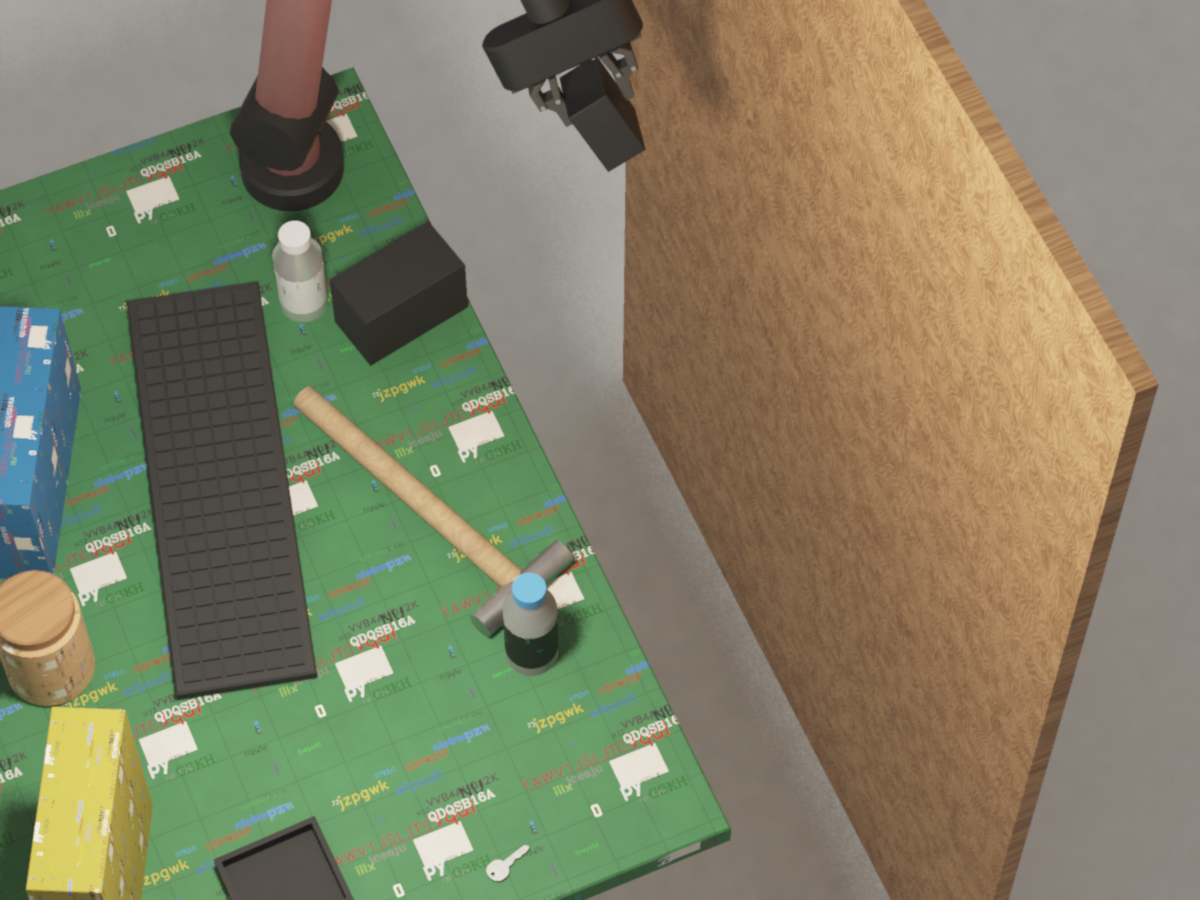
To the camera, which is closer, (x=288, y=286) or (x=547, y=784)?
(x=547, y=784)

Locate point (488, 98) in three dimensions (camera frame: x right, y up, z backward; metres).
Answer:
(-0.150, 0.473, -4.359)

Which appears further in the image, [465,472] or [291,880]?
[465,472]

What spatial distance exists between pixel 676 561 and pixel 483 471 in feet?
3.10

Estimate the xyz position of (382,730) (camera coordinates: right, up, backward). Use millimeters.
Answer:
(-199, -256, -2959)

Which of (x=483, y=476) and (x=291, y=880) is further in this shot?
(x=483, y=476)

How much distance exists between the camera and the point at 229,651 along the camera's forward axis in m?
2.98

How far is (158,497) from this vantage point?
10.052ft

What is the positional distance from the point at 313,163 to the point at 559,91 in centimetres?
37.5

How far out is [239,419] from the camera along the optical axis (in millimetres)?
3103

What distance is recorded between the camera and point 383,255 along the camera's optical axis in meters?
3.12

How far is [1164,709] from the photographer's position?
3.91 meters

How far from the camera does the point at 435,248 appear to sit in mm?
3128

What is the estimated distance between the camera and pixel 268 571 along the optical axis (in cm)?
302.1

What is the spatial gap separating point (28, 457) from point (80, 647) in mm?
178

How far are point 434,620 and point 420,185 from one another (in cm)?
137.3

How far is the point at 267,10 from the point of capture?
118.36 inches
